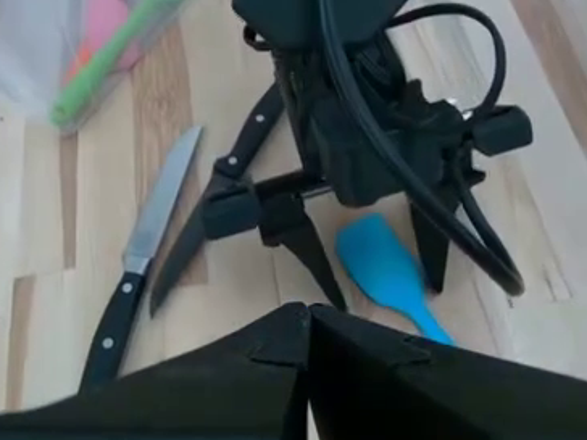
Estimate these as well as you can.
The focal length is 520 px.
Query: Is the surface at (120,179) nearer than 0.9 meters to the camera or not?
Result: yep
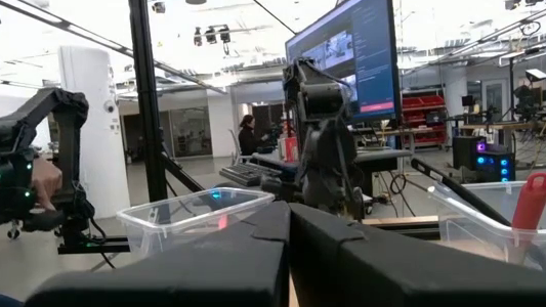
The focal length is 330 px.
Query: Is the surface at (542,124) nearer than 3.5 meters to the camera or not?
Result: nope
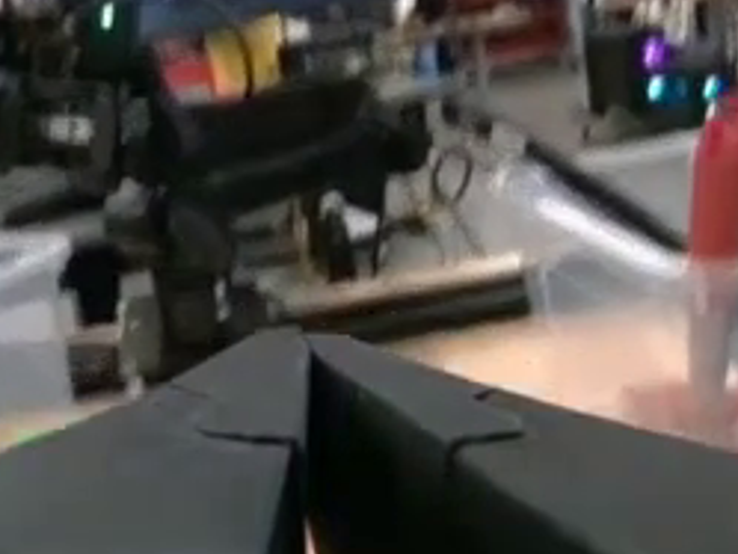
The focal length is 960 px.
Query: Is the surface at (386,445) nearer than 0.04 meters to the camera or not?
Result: nope
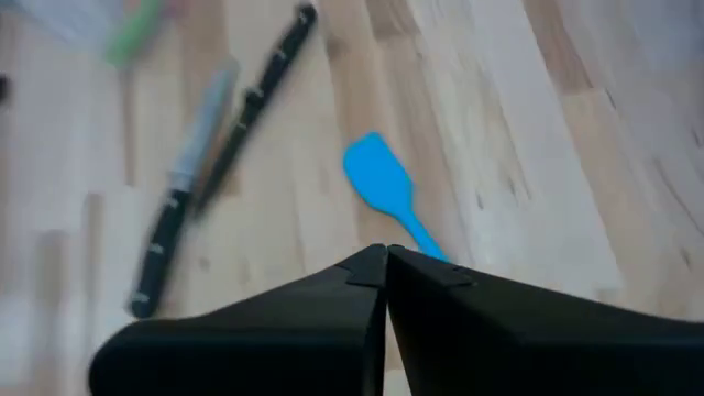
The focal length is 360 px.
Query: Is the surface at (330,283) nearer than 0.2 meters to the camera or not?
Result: yep
